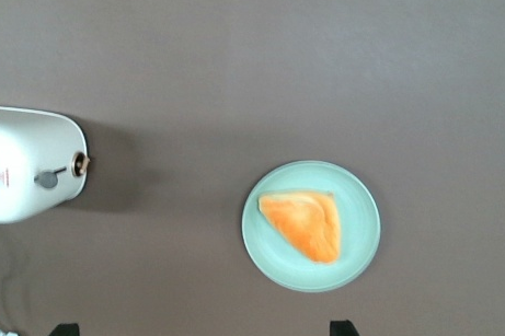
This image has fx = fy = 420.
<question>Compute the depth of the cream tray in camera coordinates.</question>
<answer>I can't spot any cream tray.</answer>
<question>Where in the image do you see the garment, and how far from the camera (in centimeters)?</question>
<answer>I don't see the garment anywhere in the frame.</answer>
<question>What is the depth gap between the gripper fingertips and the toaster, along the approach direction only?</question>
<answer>35.7 cm</answer>
